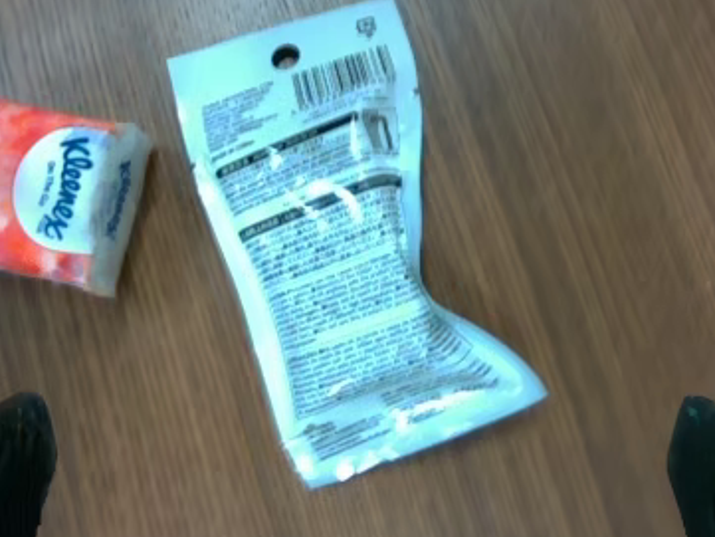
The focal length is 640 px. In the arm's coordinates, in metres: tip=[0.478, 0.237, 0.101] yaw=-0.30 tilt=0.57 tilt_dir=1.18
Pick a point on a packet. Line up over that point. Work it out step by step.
Packet: at (389, 379)
Spot straight below the gripper: (344, 359)
Gap right in the picture ~ 0.013 m
Gap up in the picture ~ -0.006 m
Picture right, in the arm's axes = (cos(yaw), sin(yaw)) = (cos(-0.30), sin(-0.30)) = (0.955, -0.296)
Picture up, in the arm's axes = (-sin(yaw), cos(yaw)) = (0.296, 0.955)
Move = gap right * picture right + gap up * picture up = 0.013 * (0.955, -0.296) + (-0.006) * (0.296, 0.955) = (0.011, -0.010) m
Target = tip + move = (0.478, 0.237) + (0.011, -0.010) = (0.489, 0.227) m
Distance to move = sqrt(0.011**2 + (-0.010)**2) = 0.015 m
Lined up before moving (within 0.02 m)? 0.015 < 0.02, so yes
